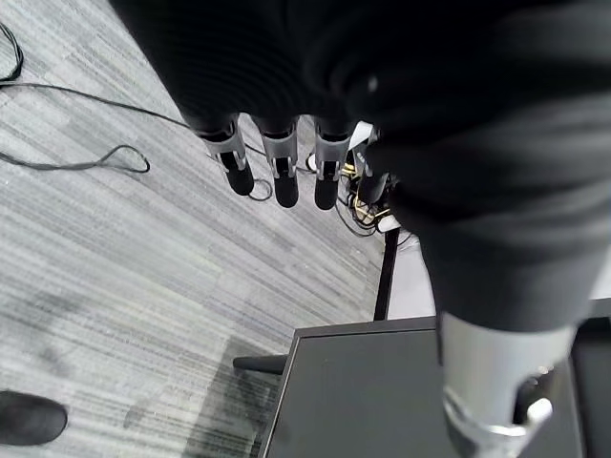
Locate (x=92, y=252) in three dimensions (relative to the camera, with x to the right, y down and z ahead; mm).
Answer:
(-378, 7, 515)

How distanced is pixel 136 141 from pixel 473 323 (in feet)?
2.372

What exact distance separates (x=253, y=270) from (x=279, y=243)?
0.112 m

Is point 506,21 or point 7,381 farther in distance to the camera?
point 7,381

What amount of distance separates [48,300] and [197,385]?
287 millimetres

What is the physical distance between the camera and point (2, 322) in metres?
0.425

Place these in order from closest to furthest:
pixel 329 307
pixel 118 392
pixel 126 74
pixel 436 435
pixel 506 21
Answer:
pixel 506 21 < pixel 436 435 < pixel 118 392 < pixel 126 74 < pixel 329 307

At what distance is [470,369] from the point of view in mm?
71

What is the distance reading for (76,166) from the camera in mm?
538

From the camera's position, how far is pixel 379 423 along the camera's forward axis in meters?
0.313

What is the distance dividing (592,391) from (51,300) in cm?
66.2

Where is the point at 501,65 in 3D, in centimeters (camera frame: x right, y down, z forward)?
(2.6, -2.5, 4.0)

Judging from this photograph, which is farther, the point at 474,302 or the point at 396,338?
the point at 396,338

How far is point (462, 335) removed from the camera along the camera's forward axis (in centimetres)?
6.7

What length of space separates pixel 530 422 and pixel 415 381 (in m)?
0.255

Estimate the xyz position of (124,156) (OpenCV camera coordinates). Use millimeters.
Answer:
(-373, -183, 595)

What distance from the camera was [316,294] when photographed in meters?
0.840

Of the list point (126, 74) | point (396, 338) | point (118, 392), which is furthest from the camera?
point (126, 74)

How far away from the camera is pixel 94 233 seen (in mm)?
525

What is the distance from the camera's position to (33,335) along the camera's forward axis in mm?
443

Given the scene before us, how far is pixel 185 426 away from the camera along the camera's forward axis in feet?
1.782

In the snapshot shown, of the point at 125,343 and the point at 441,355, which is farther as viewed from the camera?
the point at 125,343

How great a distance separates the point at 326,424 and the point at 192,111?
1.231ft
